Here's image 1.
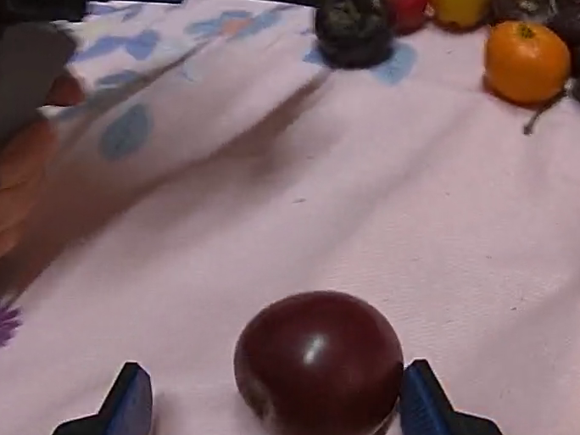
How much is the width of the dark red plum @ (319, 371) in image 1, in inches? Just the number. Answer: 1.4
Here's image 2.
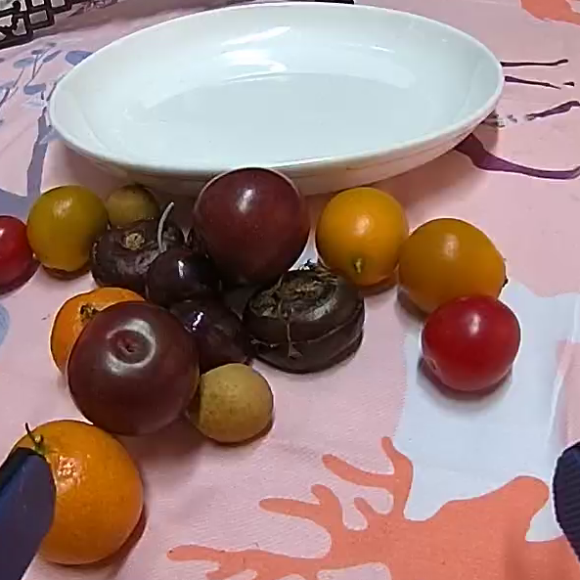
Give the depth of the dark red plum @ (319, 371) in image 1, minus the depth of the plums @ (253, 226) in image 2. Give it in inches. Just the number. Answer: -3.5
